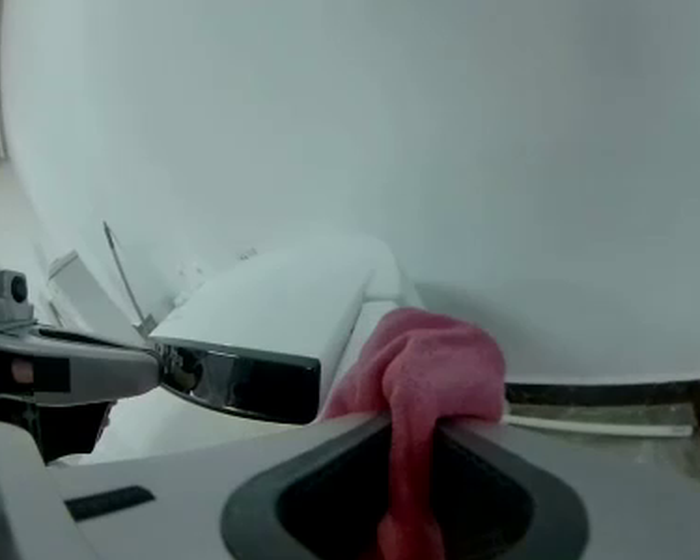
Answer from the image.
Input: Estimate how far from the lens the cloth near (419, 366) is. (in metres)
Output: 0.102 metres
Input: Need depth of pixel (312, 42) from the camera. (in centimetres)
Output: 29.9 centimetres
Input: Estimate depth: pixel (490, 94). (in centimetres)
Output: 24.2 centimetres
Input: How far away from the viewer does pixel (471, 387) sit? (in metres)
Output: 0.096 metres
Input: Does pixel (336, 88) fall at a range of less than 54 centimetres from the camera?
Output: yes
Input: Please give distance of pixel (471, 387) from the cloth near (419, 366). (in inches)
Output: 0.9 inches
